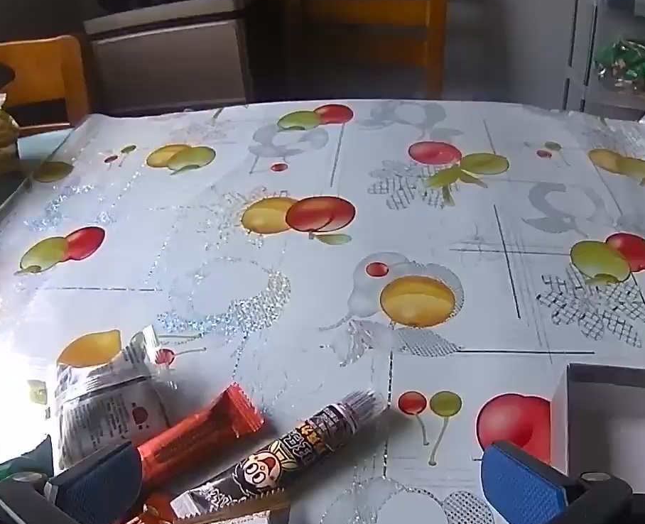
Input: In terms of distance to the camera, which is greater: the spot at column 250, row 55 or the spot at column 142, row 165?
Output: spot at column 250, row 55
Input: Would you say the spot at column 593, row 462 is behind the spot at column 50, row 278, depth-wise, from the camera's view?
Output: nope
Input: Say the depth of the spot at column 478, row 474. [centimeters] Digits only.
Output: 26.4
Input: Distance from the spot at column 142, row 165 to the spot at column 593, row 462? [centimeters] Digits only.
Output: 53.3
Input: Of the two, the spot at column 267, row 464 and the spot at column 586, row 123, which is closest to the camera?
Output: spot at column 267, row 464
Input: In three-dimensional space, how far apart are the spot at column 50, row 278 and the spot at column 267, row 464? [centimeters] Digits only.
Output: 29.0
